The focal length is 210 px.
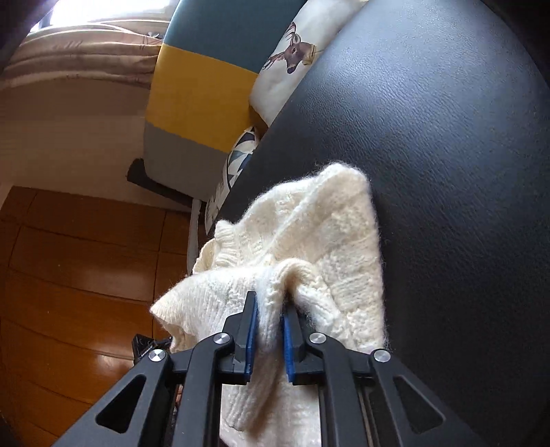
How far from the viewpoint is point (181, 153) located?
853mm

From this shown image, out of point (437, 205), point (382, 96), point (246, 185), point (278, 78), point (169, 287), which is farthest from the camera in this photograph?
point (169, 287)

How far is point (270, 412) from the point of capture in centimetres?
9.2

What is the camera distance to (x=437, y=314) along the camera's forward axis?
0.062 m

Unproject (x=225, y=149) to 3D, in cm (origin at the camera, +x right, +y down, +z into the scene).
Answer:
(-19.2, -38.7, 83.9)

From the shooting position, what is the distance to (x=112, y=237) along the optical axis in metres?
1.253

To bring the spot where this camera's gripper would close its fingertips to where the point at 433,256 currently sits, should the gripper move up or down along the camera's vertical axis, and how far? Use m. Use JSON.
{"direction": "up", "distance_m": 0.030}

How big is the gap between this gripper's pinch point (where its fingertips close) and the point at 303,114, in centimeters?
17.0

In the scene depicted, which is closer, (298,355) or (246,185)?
(298,355)

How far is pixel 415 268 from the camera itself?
0.077 m

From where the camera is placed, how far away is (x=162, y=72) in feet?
1.741

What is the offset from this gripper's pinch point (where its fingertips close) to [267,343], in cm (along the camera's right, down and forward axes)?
(-0.2, 1.6, -3.0)

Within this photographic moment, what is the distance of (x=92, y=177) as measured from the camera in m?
1.100

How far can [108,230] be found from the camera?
1.254 m

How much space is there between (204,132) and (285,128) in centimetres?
70.0

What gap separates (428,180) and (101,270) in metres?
1.632

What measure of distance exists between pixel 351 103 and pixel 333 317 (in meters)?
0.142

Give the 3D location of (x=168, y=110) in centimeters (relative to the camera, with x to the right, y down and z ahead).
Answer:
(-40.8, -52.1, 66.5)

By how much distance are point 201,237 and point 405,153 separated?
1029mm

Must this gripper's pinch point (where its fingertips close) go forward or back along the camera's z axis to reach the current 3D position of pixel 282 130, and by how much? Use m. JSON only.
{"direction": "forward", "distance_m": 0.088}

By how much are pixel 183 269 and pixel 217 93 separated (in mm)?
1179

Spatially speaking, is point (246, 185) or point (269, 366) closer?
point (269, 366)

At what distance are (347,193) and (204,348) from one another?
10.4cm

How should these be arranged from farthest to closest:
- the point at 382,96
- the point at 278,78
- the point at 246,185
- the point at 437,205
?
the point at 278,78
the point at 246,185
the point at 382,96
the point at 437,205

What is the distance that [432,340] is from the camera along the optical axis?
0.061m

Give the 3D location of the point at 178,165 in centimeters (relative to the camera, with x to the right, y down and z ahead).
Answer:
(-44.6, -36.0, 91.8)

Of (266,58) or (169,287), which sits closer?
(266,58)
